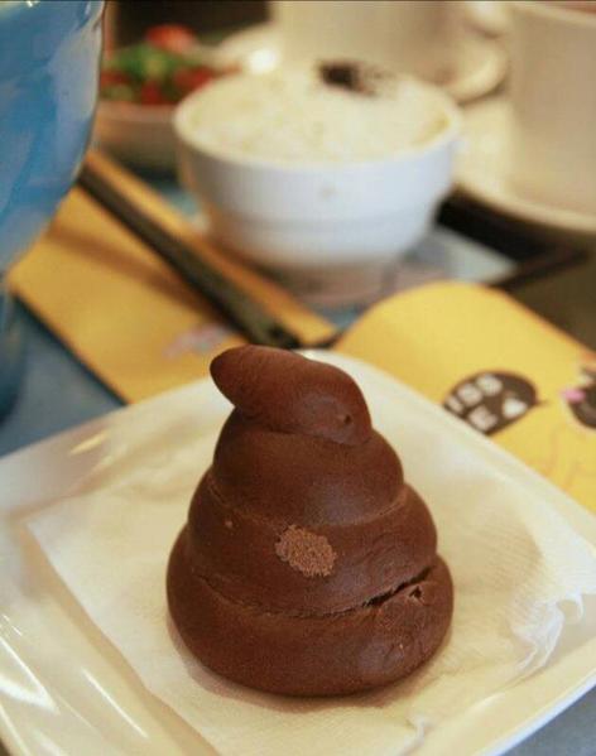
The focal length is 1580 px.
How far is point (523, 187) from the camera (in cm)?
62.7
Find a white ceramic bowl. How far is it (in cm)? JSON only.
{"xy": [320, 207], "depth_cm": 55.1}
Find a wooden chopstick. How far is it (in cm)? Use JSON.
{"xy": [190, 264], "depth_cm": 57.4}
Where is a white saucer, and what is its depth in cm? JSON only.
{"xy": [460, 82], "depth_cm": 73.2}
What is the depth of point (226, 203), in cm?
56.3
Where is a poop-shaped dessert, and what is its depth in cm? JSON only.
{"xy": [304, 540], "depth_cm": 40.6}
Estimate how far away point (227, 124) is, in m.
0.573
